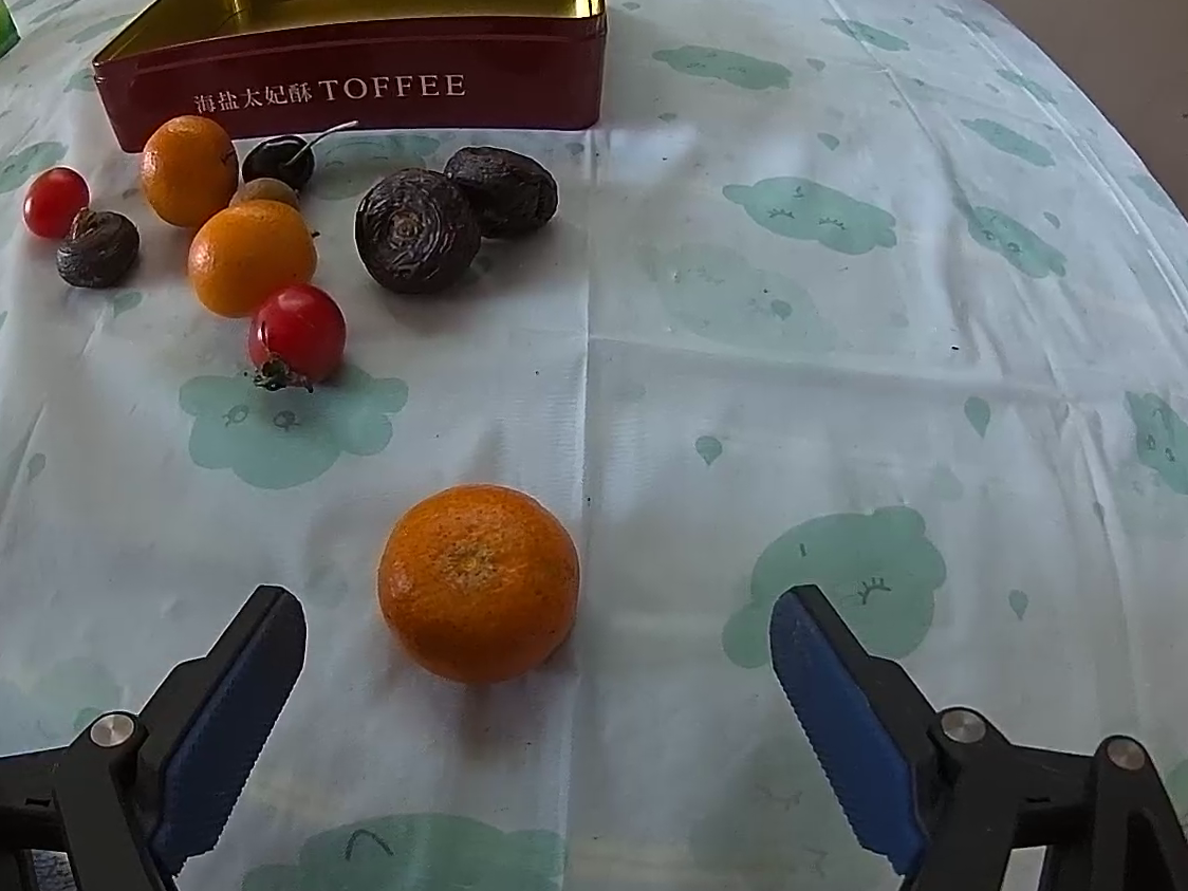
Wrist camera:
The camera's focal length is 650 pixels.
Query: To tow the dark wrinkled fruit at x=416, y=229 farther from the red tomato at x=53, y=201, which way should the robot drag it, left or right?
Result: right
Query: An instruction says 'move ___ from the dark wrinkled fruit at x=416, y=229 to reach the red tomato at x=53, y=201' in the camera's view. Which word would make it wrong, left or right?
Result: right
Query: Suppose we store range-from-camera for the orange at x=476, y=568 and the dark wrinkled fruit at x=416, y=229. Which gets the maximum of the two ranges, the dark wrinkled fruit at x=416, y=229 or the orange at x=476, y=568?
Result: the dark wrinkled fruit
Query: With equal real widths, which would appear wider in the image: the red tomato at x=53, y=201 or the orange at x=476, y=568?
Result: the orange
